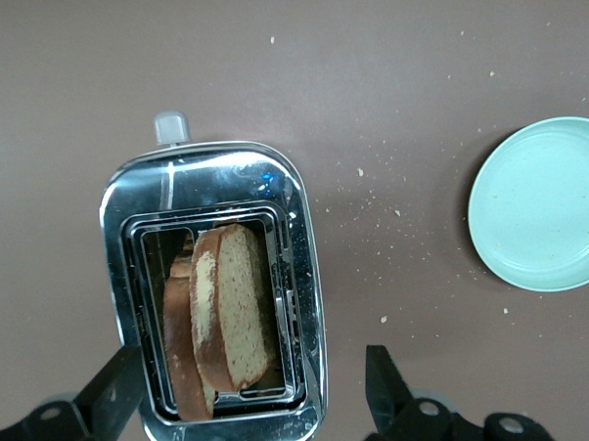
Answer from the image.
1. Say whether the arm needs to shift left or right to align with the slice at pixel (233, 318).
left
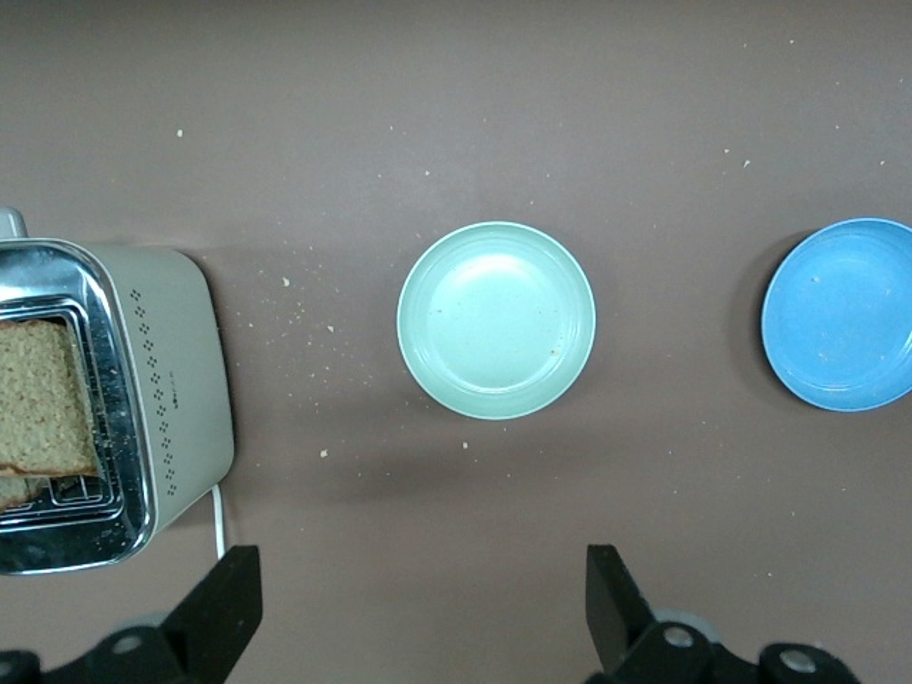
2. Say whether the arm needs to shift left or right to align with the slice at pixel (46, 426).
left
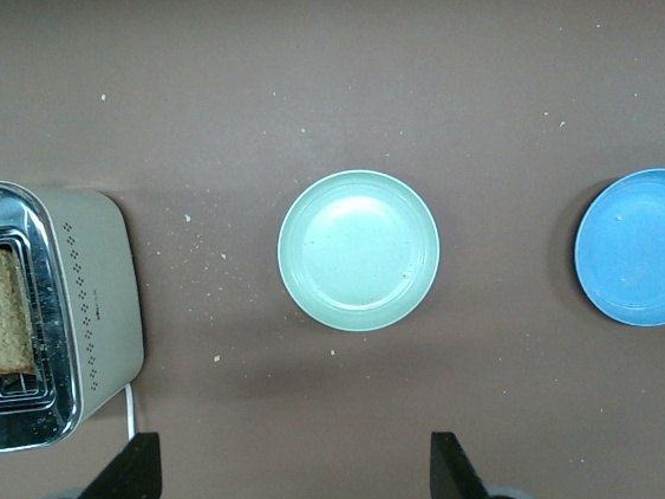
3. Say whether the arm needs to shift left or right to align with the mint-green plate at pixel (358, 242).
right
